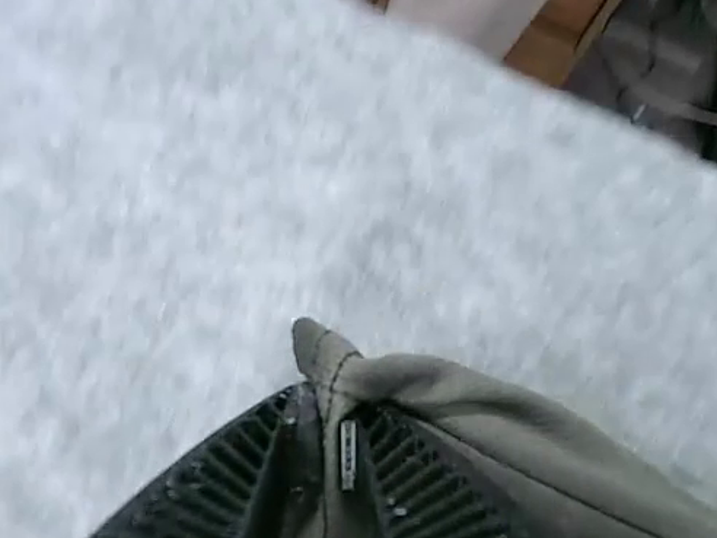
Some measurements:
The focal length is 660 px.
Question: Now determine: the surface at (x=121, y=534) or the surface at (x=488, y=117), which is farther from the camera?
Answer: the surface at (x=488, y=117)

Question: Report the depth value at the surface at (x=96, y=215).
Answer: 24.7 centimetres or so.

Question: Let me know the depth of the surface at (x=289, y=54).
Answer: 28.6 centimetres or so.

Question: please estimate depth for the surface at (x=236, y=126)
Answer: 26.8 centimetres from the camera.

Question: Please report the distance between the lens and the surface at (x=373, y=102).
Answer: Maybe 28.4 centimetres.

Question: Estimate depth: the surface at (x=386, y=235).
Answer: The depth is 26.1 centimetres.

